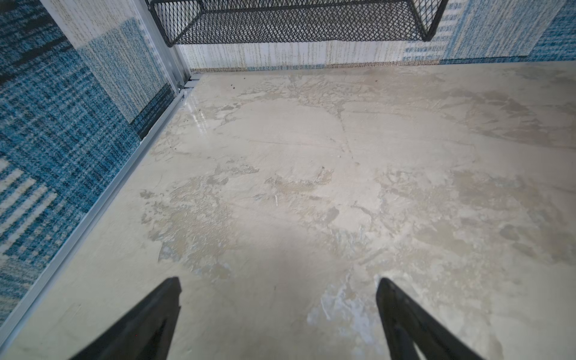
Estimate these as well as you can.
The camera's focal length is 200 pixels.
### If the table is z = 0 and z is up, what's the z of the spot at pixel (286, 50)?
1.7 cm

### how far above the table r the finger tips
6.9 cm

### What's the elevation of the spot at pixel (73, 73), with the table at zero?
7.9 cm

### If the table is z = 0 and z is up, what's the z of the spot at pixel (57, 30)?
11.8 cm

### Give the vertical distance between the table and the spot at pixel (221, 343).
0.0 cm

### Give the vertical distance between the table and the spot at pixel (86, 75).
7.0 cm

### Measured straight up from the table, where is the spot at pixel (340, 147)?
0.0 cm

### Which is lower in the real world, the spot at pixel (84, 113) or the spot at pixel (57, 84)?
the spot at pixel (84, 113)

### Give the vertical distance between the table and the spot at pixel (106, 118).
1.7 cm

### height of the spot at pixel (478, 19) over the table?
4.3 cm

